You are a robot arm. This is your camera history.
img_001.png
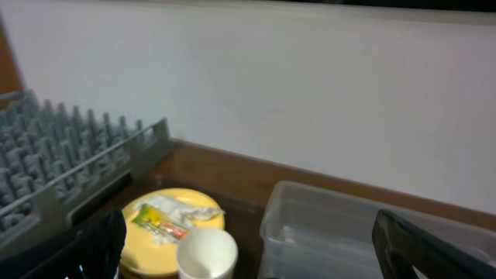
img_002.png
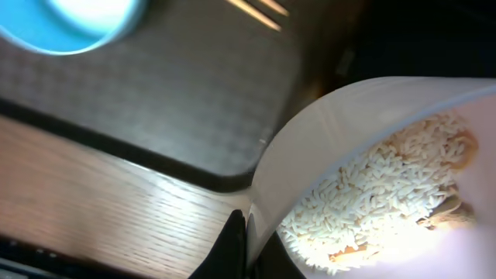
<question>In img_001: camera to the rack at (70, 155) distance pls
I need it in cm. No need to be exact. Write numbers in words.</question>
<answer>Fifty-nine centimetres.</answer>
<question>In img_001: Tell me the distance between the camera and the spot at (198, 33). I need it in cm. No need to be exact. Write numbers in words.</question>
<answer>Sixty centimetres.</answer>
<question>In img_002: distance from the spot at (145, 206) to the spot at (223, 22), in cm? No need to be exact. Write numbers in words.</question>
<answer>Nineteen centimetres.</answer>
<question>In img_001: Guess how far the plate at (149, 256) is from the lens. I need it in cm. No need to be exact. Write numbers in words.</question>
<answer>Thirty-nine centimetres.</answer>
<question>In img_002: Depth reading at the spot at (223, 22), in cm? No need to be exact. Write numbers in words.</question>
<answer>Twenty-two centimetres.</answer>
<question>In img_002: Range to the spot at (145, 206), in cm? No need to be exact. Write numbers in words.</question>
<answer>Twenty-six centimetres.</answer>
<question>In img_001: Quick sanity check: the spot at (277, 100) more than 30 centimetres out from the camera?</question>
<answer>Yep.</answer>
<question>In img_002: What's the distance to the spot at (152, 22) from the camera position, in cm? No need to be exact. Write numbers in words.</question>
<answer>Twenty-one centimetres.</answer>
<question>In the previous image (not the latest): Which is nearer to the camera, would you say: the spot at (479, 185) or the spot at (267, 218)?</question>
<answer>The spot at (267, 218).</answer>
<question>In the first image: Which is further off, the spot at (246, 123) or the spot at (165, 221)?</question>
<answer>The spot at (246, 123).</answer>
